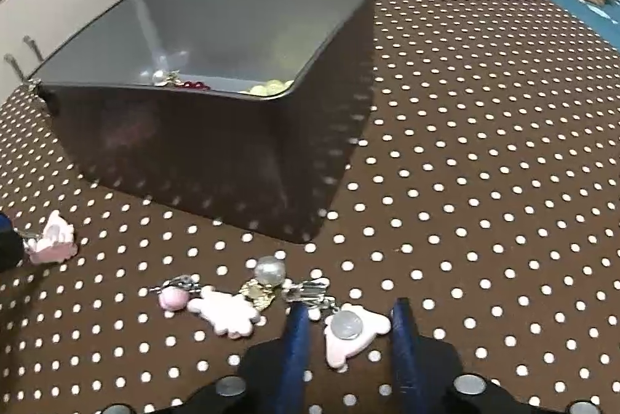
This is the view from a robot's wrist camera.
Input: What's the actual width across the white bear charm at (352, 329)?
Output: 20 mm.
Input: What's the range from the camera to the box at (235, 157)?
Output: 115 mm.
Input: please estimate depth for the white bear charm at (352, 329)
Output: 122 mm.
